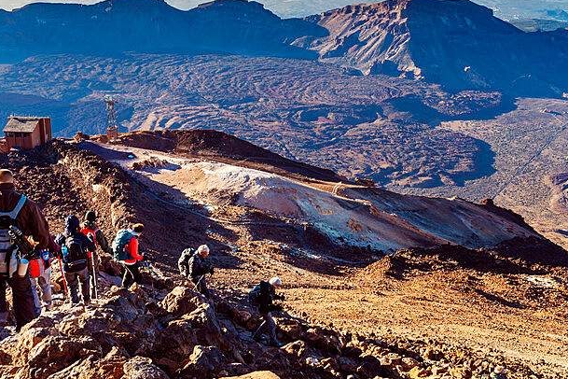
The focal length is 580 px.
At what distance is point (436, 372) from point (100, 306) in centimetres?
530

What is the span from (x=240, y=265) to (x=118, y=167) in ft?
37.7

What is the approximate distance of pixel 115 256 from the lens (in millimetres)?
8511

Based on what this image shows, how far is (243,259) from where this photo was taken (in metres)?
18.4

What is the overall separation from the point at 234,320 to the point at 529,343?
27.3 ft

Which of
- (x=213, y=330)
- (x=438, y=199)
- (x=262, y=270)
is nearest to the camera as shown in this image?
(x=213, y=330)

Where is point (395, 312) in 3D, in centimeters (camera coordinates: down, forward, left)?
(302, 1449, -275)

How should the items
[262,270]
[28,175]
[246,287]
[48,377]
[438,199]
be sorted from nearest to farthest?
[48,377]
[246,287]
[262,270]
[28,175]
[438,199]

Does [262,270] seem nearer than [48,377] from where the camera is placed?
No

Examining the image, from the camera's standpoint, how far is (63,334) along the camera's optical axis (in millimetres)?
5484

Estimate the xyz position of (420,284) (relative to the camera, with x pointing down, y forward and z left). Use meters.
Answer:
(3.00, 18.63, -4.31)

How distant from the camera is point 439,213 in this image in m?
33.2

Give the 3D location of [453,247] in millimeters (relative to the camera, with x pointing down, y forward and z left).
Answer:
(2230, 22510, -6504)

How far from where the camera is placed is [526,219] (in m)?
73.3

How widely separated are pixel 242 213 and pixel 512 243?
14844 mm

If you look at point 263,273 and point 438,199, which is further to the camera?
point 438,199

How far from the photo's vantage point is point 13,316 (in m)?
7.25

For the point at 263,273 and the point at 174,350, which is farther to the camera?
the point at 263,273

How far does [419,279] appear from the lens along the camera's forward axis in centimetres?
1911

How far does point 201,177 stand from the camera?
26.9 metres

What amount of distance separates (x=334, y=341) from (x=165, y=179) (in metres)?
20.4

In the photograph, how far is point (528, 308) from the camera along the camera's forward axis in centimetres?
1740

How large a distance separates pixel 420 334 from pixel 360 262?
939 centimetres
